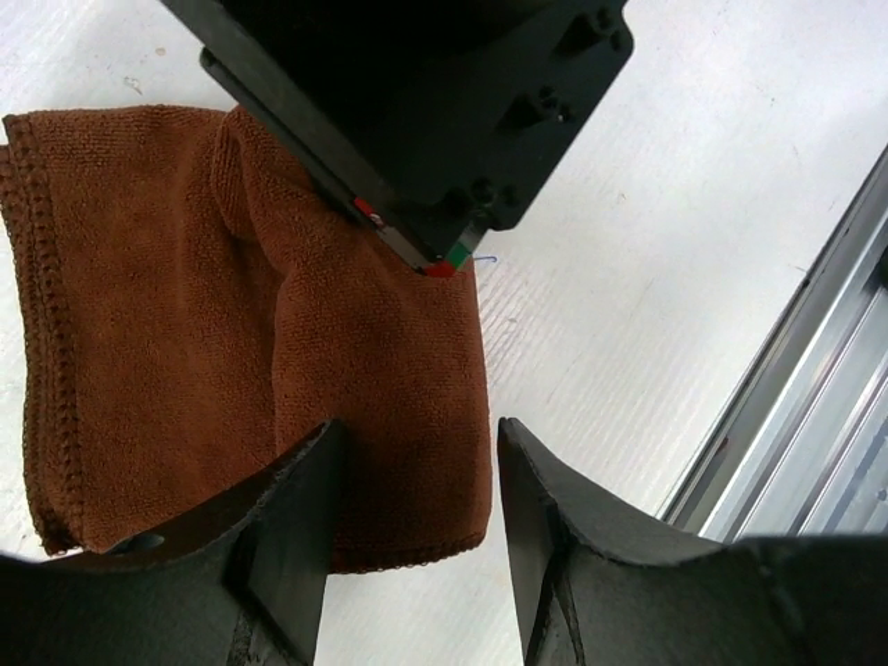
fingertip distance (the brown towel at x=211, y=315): 8 cm.
